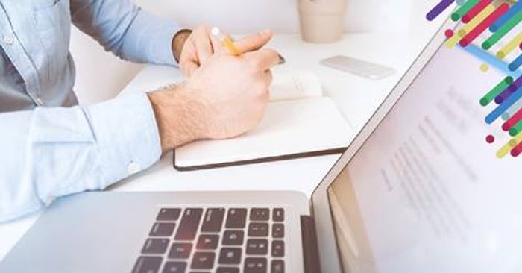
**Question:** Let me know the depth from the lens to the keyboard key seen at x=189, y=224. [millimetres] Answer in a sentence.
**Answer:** The camera sees the keyboard key seen at x=189, y=224 at a depth of 656 mm.

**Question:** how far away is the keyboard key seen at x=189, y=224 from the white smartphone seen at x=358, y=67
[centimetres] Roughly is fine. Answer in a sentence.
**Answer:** The distance of the white smartphone seen at x=358, y=67 from the keyboard key seen at x=189, y=224 is about 44 cm.

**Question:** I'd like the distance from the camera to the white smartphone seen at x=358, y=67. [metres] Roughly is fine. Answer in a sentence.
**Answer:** The white smartphone seen at x=358, y=67 appears at a camera distance of 1.01 m.

